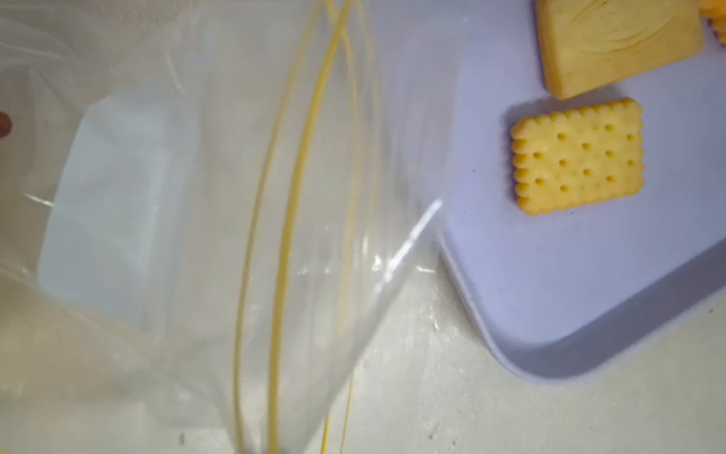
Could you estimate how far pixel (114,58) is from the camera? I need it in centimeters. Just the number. 14.3
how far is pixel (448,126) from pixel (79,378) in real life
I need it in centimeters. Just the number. 15.4
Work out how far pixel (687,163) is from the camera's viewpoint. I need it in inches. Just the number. 8.3
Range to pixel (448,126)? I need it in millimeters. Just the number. 181
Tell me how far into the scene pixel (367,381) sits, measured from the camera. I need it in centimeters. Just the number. 19.1
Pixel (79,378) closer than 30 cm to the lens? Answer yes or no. Yes.
